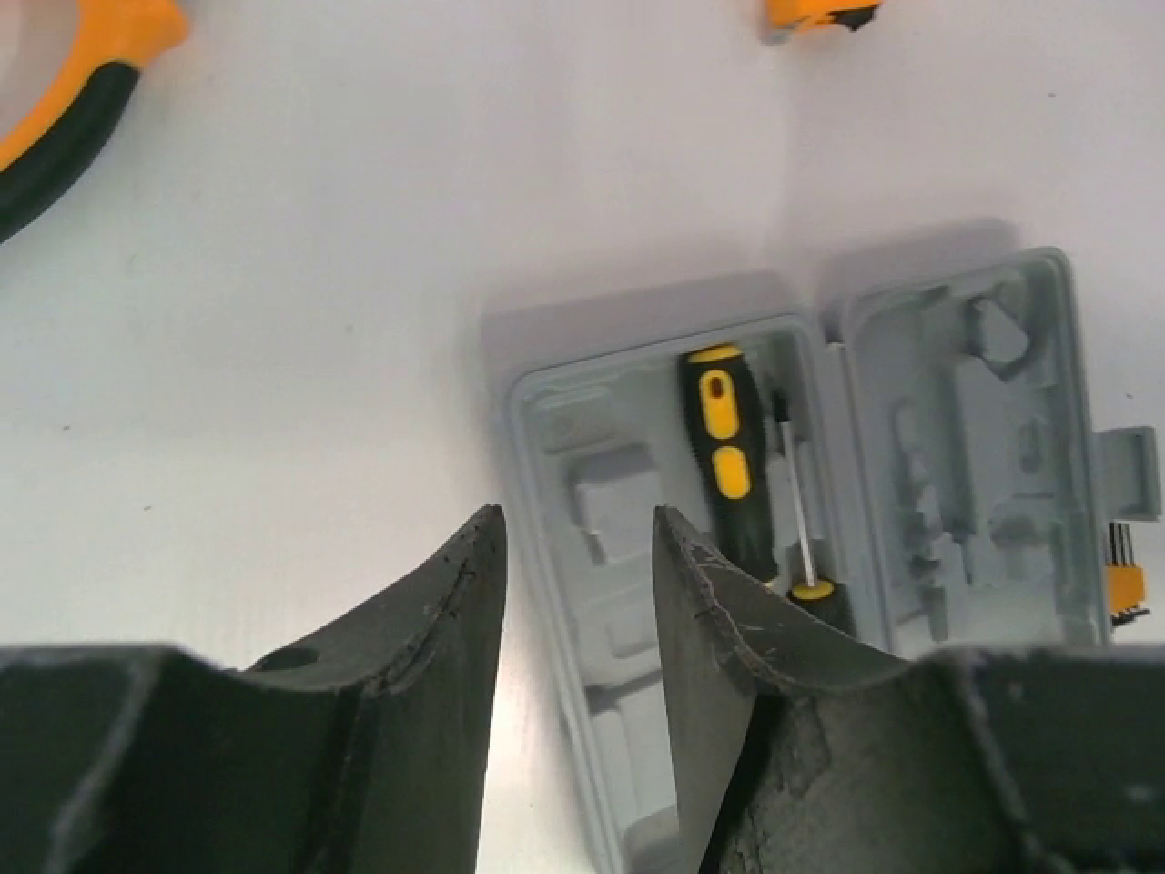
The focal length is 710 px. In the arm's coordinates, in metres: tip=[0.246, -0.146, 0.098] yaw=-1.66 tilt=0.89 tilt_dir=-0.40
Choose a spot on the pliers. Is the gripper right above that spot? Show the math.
Pliers: at (122, 35)
Spot straight below the gripper: (486, 484)
Error right in the picture: about -0.095 m
Error up in the picture: about 0.118 m
Picture right, in the arm's axes = (cos(yaw), sin(yaw)) = (cos(-1.66), sin(-1.66)) = (-0.089, -0.996)
Picture up, in the arm's axes = (-sin(yaw), cos(yaw)) = (0.996, -0.089)
Move = error right * picture right + error up * picture up = -0.095 * (-0.089, -0.996) + 0.118 * (0.996, -0.089) = (0.126, 0.084) m
Target = tip + move = (0.246, -0.146) + (0.126, 0.084) = (0.372, -0.062) m
Distance to move = sqrt(0.126^2 + 0.084^2) = 0.151 m
Lined up (within 0.02 m)? 0.151 >= 0.02, so no
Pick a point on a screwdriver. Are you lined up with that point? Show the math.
Screwdriver: at (718, 386)
Spot straight below the gripper: (486, 484)
Error right in the picture: about 0.072 m
Error up in the picture: about 0.032 m
Picture right, in the arm's axes = (cos(yaw), sin(yaw)) = (cos(-1.66), sin(-1.66)) = (-0.089, -0.996)
Picture up, in the arm's axes = (-sin(yaw), cos(yaw)) = (0.996, -0.089)
Move = error right * picture right + error up * picture up = 0.072 * (-0.089, -0.996) + 0.032 * (0.996, -0.089) = (0.025, -0.075) m
Target = tip + move = (0.246, -0.146) + (0.025, -0.075) = (0.271, -0.221) m
Distance to move = sqrt(0.025^2 + (-0.075)^2) = 0.079 m
Lined up (within 0.02 m)? 0.079 >= 0.02, so no
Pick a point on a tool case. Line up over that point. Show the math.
Tool case: at (965, 490)
Spot straight below the gripper: (486, 484)
Error right in the picture: about 0.192 m
Error up in the picture: about -0.009 m
Picture right, in the arm's axes = (cos(yaw), sin(yaw)) = (cos(-1.66), sin(-1.66)) = (-0.089, -0.996)
Picture up, in the arm's axes = (-sin(yaw), cos(yaw)) = (0.996, -0.089)
Move = error right * picture right + error up * picture up = 0.192 * (-0.089, -0.996) + (-0.009) * (0.996, -0.089) = (-0.026, -0.190) m
Target = tip + move = (0.246, -0.146) + (-0.026, -0.190) = (0.220, -0.336) m
Distance to move = sqrt((-0.026)^2 + (-0.190)^2) = 0.192 m
Lined up before the move (within 0.02 m)? 0.192 >= 0.02, so no
